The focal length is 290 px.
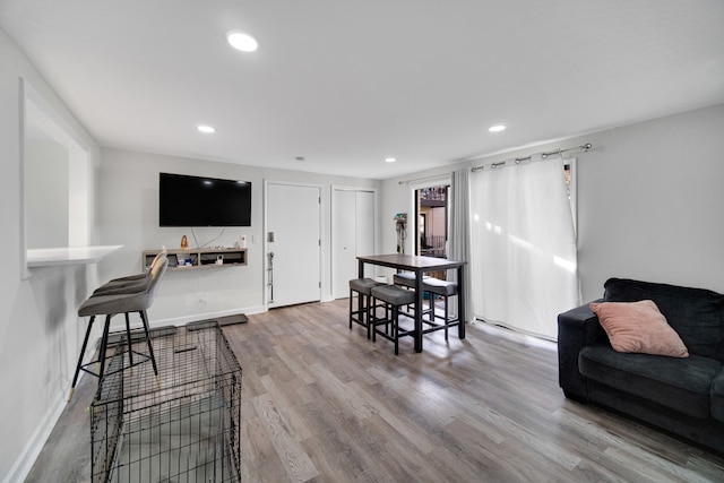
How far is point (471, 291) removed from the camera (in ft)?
14.0

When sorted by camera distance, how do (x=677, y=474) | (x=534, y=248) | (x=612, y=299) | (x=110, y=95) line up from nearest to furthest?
(x=677, y=474) → (x=110, y=95) → (x=612, y=299) → (x=534, y=248)

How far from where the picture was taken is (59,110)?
2268 mm

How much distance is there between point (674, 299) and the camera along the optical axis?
7.97 feet

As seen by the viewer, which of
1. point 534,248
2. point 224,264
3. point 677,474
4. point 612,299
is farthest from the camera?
point 224,264

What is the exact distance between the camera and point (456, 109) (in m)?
2.51

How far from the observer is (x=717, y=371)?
1868mm

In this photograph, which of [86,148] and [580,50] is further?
[86,148]

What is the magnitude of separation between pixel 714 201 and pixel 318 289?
4876 millimetres

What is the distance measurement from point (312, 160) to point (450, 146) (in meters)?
1.93

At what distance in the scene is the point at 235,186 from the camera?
434 cm

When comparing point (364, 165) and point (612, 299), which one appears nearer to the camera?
point (612, 299)

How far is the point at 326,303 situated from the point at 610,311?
3994mm

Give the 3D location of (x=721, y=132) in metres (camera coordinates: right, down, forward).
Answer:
(2.92, -0.88, 2.38)

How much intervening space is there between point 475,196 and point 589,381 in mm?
2613

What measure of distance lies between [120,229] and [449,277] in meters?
5.09

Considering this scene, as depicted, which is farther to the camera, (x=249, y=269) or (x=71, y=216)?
(x=249, y=269)

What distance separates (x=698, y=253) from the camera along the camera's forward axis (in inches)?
97.5

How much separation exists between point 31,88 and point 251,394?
8.29ft

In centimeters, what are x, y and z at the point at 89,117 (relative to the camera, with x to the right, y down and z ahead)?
(-248, -113, 267)

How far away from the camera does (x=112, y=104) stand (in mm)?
2406

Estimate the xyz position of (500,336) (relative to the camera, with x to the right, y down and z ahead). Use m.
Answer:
(1.75, 1.20, 3.71)

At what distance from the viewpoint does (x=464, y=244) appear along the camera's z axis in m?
4.26
